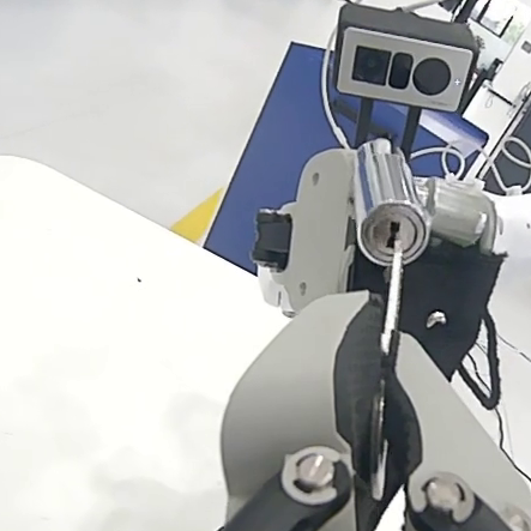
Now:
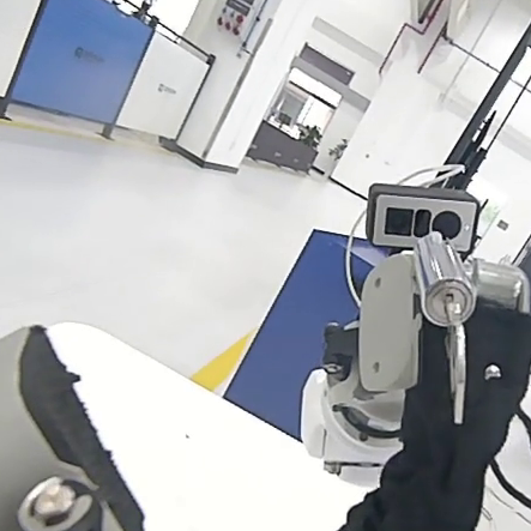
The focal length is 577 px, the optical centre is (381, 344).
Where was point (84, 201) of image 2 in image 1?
[56, 26]
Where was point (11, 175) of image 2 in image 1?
out of view
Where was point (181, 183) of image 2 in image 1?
[165, 2]
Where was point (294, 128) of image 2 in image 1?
out of view
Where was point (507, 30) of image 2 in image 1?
out of view
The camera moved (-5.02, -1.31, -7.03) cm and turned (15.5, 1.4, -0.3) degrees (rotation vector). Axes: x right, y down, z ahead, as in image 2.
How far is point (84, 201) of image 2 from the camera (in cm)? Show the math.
Match in image 1: (56, 26)
Lens distortion: too large to triangulate
Depth ≈ 326.2 cm
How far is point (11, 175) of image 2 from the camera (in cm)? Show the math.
Match in image 1: out of view, so can't triangulate
Depth ≈ 297.2 cm
